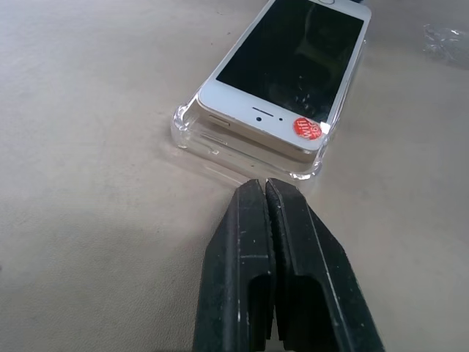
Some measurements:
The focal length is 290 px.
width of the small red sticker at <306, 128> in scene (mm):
11
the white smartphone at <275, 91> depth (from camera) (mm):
117
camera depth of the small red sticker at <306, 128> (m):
0.107
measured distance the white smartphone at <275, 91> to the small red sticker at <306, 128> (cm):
2.2
